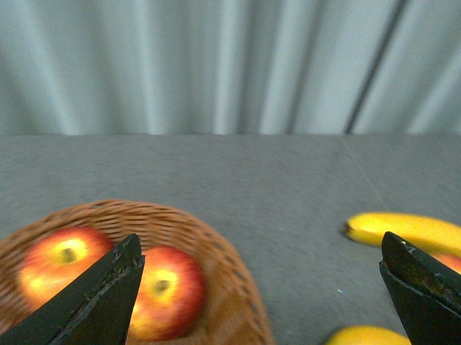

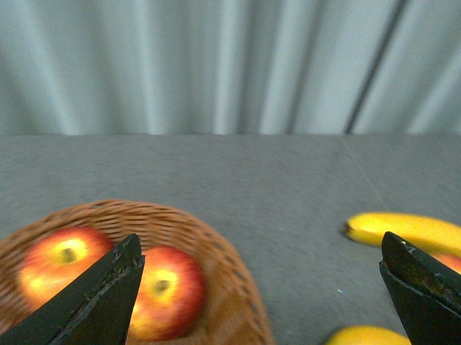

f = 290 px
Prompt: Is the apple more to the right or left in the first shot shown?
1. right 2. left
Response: 2. left

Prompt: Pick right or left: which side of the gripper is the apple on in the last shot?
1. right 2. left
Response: 2. left

